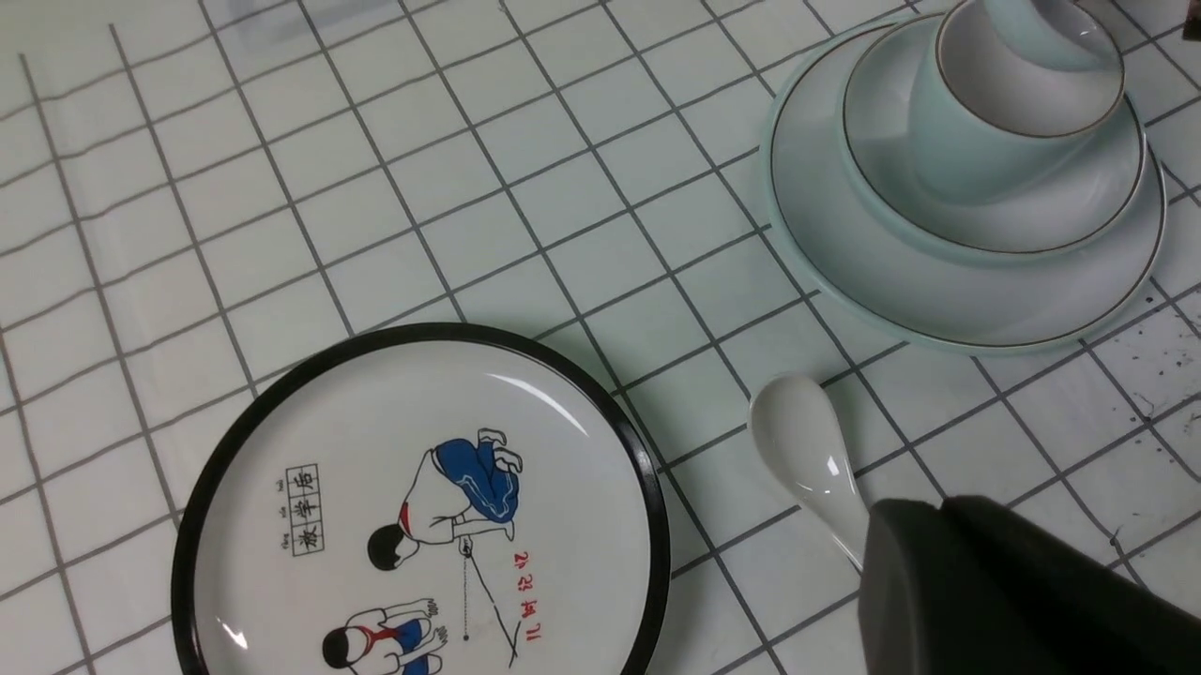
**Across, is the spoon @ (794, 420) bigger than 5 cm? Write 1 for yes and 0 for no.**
0

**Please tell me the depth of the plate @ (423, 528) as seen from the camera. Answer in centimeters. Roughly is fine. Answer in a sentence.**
The distance from the camera to the plate @ (423, 528) is 34 cm.

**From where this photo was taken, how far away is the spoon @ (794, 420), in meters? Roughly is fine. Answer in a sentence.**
Seen from the camera, the spoon @ (794, 420) lies at a depth of 0.35 m.

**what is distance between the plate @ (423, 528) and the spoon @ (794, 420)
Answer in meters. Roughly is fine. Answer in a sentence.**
Measured point to point, the plate @ (423, 528) and the spoon @ (794, 420) are 0.16 m apart.

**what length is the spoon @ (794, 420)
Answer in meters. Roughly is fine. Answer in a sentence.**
Taking its longest dimension, the spoon @ (794, 420) measures about 0.07 m.

